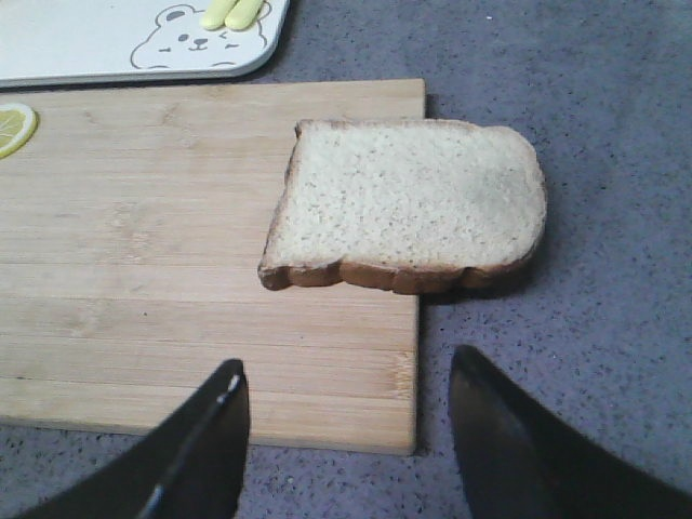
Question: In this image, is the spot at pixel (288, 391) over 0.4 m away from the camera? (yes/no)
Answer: no

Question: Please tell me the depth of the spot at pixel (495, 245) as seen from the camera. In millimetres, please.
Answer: 250 mm from the camera.

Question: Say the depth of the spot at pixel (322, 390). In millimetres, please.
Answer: Maybe 236 mm.

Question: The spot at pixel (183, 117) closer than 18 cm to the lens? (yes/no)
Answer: no

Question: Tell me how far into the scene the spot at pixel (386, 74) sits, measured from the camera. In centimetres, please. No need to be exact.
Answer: 39 cm.

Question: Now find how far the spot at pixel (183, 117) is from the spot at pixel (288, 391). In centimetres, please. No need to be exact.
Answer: Approximately 21 cm.

